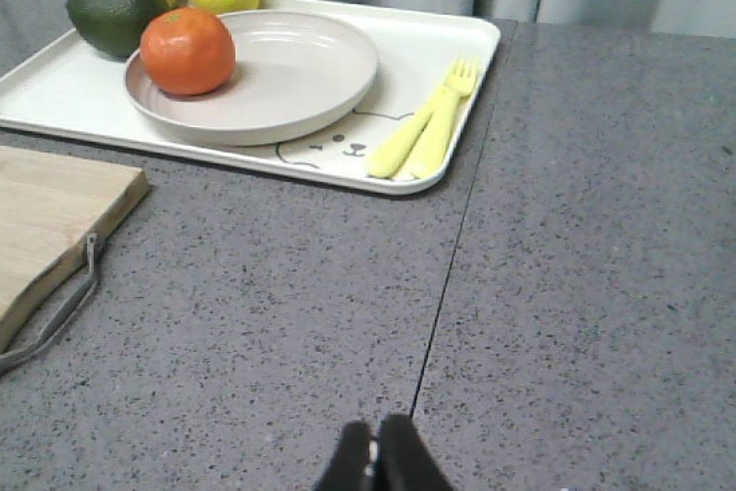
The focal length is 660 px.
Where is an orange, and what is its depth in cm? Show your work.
Pixel: (185, 46)
Edges: (148, 72), (228, 31)
Size in the image = √((228 - 148)² + (72 - 31)²) = 90 px
Physical size ≈ 6.9 cm
Distance from the camera = focal length × physical size / size in the image = 660 × 6.9 / 90 = 50.6 cm
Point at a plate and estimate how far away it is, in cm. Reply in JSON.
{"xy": [307, 66], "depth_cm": 57.8}
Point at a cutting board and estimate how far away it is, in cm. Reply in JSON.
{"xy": [24, 206], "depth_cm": 42.1}
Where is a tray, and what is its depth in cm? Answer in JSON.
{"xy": [66, 92], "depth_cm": 55.1}
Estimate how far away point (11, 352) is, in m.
0.346
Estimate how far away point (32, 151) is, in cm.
46.7
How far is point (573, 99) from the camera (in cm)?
53.5
